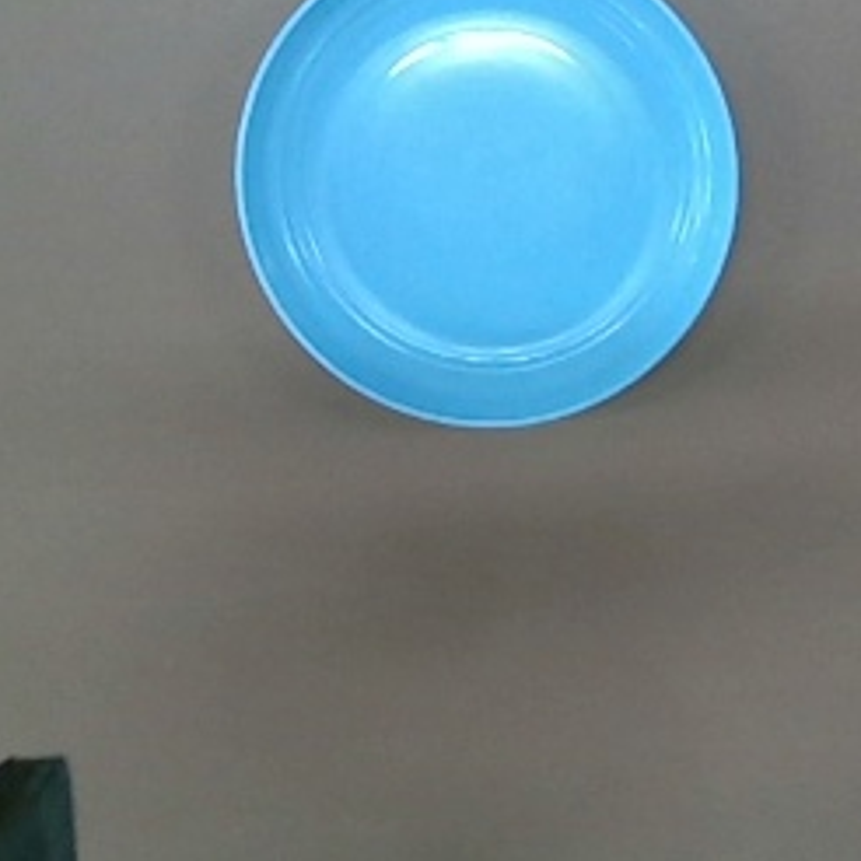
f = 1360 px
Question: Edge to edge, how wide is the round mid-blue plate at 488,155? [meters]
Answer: 0.197 meters

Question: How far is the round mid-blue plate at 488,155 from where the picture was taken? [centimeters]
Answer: 55.0 centimeters

